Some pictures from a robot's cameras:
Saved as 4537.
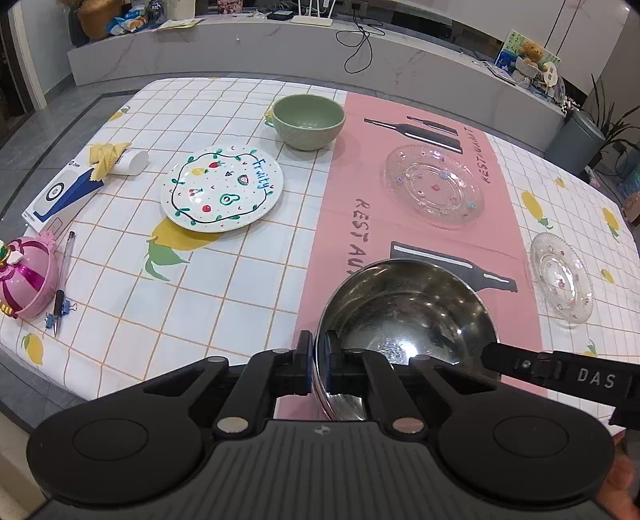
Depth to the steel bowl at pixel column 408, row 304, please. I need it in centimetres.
19.7 cm
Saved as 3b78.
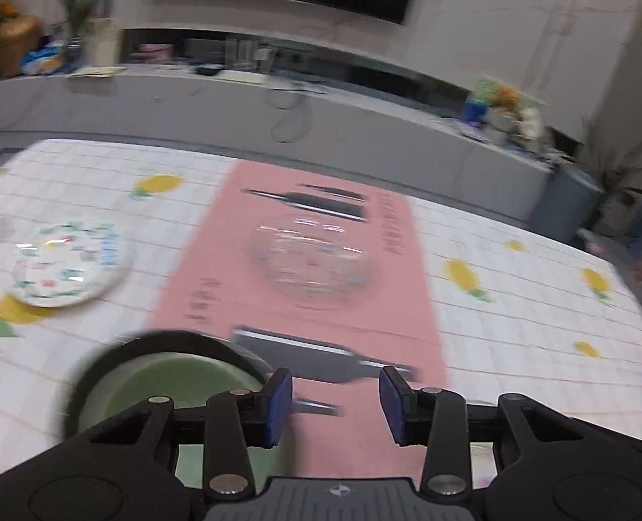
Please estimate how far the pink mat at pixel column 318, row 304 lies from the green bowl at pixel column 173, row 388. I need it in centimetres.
20.9 cm
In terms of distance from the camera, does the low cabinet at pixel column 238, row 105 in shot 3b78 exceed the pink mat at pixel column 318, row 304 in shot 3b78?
yes
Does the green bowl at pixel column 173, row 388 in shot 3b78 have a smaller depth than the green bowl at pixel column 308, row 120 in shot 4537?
yes
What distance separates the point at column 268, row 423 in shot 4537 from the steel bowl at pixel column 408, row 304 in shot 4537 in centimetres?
15.5 cm
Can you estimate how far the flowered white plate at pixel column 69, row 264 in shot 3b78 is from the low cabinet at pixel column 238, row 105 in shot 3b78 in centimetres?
125.8 cm
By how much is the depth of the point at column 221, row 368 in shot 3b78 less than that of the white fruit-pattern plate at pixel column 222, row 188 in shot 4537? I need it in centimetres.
13.4 cm
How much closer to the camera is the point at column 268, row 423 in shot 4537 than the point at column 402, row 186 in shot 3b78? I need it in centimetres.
156.0 cm
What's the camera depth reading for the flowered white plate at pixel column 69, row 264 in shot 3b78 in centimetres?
33.0 cm
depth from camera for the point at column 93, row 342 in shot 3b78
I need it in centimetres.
27.8 cm
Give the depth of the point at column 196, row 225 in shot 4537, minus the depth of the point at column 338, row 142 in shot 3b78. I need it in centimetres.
-122.5 cm
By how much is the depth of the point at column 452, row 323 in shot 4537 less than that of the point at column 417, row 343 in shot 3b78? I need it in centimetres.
16.8 cm
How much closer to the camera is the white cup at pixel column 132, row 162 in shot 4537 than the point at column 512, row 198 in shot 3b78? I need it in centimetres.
130.4 cm
